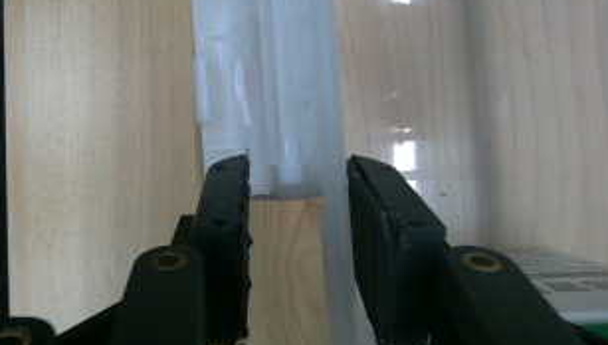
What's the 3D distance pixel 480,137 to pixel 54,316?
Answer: Estimated: 19.0 centimetres.
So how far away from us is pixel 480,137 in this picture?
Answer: It's 17.9 centimetres away.
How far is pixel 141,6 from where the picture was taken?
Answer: Approximately 17.7 centimetres.
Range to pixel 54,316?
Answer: Looks like 17.1 centimetres.
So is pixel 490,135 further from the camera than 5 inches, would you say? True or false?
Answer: true
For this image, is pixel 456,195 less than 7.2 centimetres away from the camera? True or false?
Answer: false
